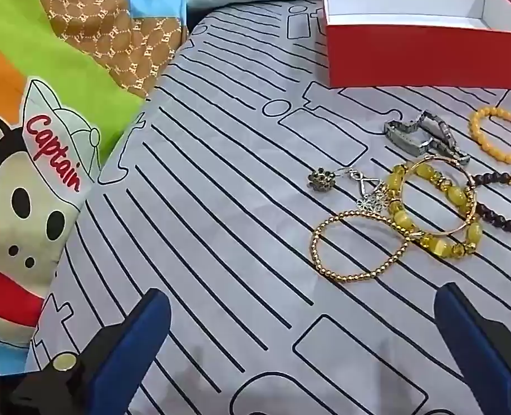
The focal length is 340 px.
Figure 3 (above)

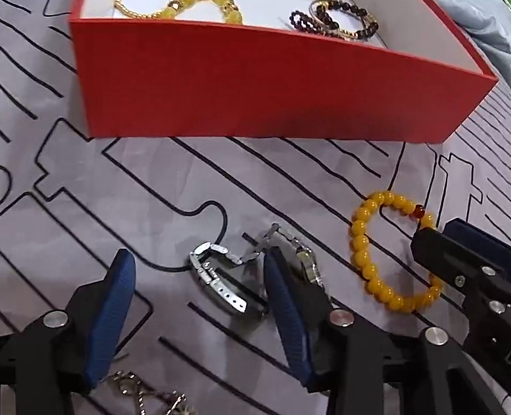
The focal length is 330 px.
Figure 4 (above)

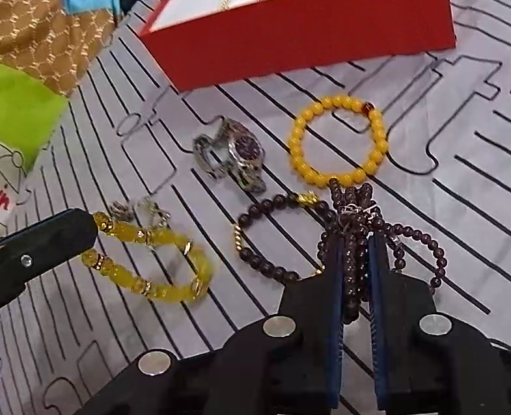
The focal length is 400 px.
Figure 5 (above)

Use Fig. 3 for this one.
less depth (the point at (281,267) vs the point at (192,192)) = point at (281,267)
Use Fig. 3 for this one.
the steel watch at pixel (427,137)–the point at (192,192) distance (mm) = 189
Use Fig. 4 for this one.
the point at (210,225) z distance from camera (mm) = 138
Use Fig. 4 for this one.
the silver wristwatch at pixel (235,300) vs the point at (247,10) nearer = silver wristwatch at pixel (235,300)
